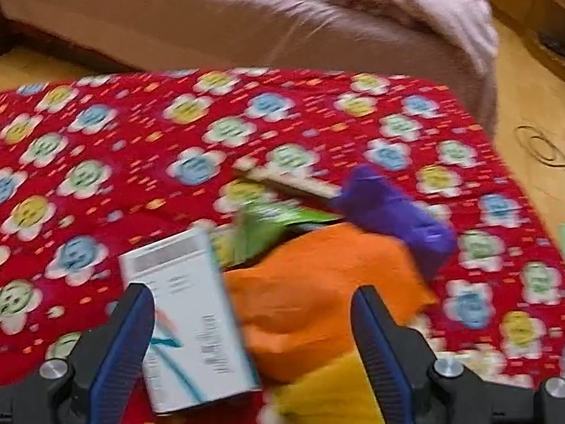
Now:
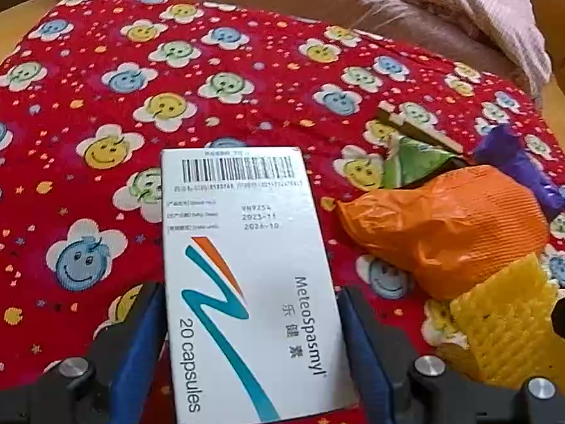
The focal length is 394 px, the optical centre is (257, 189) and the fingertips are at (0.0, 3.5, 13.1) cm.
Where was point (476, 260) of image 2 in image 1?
[311, 345]
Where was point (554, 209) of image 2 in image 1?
[440, 253]
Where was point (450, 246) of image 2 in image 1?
[283, 332]
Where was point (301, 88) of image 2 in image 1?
[158, 161]
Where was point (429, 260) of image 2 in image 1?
[261, 348]
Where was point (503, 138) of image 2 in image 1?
[363, 185]
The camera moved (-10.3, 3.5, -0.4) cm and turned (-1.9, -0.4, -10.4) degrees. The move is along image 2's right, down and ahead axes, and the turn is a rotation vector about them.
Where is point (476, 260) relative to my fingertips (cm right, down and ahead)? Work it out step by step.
Match in image 1: (311, 345)
Lens distortion: too large to triangulate
Depth ≈ 18.4 cm
Right of the camera ≈ 11.7 cm
Down from the camera ≈ 3.8 cm
From the fingertips = (right, down, depth) - fingertips = (11.7, 3.8, 18.4) - (0.0, 3.5, 13.1) = (11.7, 0.3, 5.3) cm
Is that point where the fingertips would close? no
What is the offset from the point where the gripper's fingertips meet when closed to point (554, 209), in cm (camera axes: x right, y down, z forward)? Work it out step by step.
Match in image 1: (440, 253)
Lens distortion: too large to triangulate
Depth ≈ 21.0 cm
Right of the camera ≈ 20.1 cm
Down from the camera ≈ 1.4 cm
From the fingertips = (right, down, depth) - fingertips = (20.1, 1.4, 21.0) - (0.0, 3.5, 13.1) = (20.1, -2.1, 7.9) cm
Is that point where the fingertips would close? no
